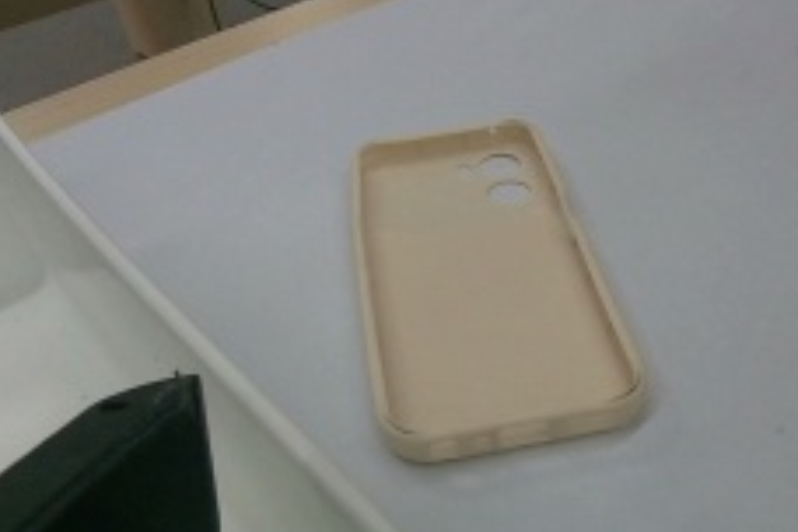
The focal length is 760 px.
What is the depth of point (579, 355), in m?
0.248
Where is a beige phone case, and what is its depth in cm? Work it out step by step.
Location: (502, 358)
Edge pixels: (366, 309), (597, 270)
Size in pixels = √((597 - 366)² + (309 - 270)²) = 234 px
Real size ≈ 8.3 cm
Depth = focal length · real size / size in pixels = 760 · 8.3 / 234 = 27.0 cm
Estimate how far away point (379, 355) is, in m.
0.248
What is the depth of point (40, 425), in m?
0.238
